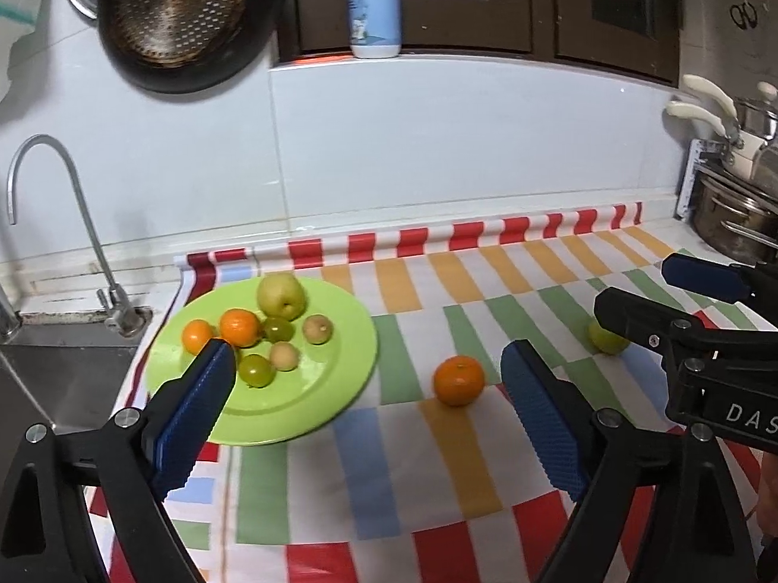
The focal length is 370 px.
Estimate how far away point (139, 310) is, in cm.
40.0
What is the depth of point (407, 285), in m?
0.42
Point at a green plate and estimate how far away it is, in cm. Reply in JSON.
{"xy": [307, 396], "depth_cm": 27.1}
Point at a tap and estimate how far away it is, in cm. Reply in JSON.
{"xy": [126, 321], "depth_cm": 37.1}
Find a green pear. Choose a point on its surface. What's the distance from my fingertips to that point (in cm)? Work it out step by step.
Where the fingertips would meet: pixel (367, 339), depth ≈ 13.1 cm
Green pear: pixel (281, 297), depth ≈ 34.3 cm
Forward = object depth - fingertip depth = 34.3 - 13.1 = 21.2 cm
Right of the fingertips ≈ -8.3 cm
Down from the fingertips ≈ 1.6 cm
Straight-line distance = √(forward² + right² + down²) = √(21.2² + (-8.3)² + 1.6²) = 22.8 cm
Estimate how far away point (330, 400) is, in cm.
26.1
